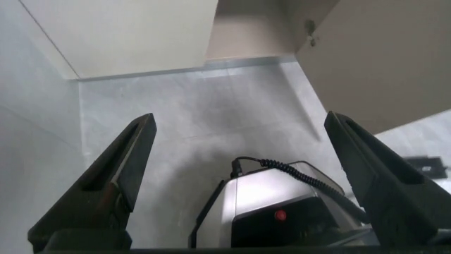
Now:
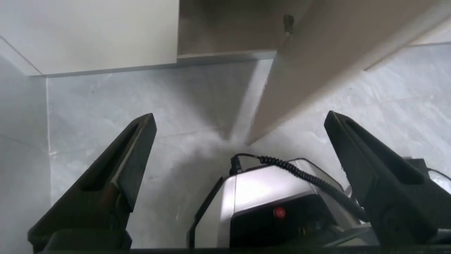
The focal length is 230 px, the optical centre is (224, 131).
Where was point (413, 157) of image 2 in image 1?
[429, 156]
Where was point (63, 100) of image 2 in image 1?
[94, 103]
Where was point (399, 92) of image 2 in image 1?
hidden
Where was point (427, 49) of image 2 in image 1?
hidden
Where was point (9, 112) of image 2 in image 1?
[54, 114]
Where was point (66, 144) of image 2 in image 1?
[99, 145]
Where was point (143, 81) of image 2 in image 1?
[169, 84]
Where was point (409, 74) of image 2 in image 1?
hidden
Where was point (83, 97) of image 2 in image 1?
[113, 100]
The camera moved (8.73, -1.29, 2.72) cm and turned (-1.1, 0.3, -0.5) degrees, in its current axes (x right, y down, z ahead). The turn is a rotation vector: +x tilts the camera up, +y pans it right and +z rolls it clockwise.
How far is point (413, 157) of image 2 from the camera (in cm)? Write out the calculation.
Match in image 1: (429, 156)
Lens distortion: too large to triangulate
Estimated depth ≈ 101.3 cm
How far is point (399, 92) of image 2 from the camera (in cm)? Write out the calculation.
Match in image 1: hidden, so can't triangulate
Estimated depth ≈ 111.5 cm
